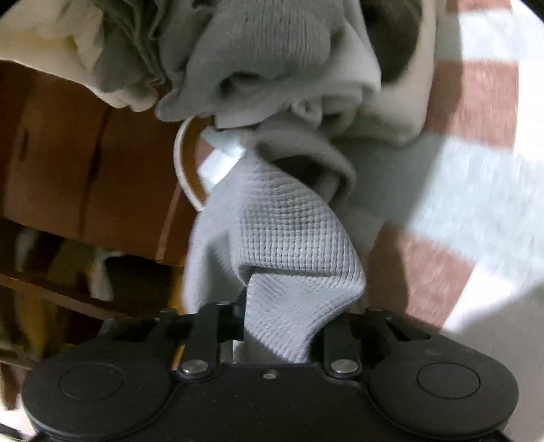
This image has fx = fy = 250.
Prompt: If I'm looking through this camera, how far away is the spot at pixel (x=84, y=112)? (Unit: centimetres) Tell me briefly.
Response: The distance from the camera to the spot at pixel (x=84, y=112) is 34.7 centimetres.

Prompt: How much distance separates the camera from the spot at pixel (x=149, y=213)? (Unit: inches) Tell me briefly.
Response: The spot at pixel (x=149, y=213) lies at roughly 19.0 inches from the camera.

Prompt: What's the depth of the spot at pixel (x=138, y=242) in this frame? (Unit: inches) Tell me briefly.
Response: In camera coordinates, the spot at pixel (x=138, y=242) has a depth of 19.4 inches.

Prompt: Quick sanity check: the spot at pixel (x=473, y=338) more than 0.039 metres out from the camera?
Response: Yep.

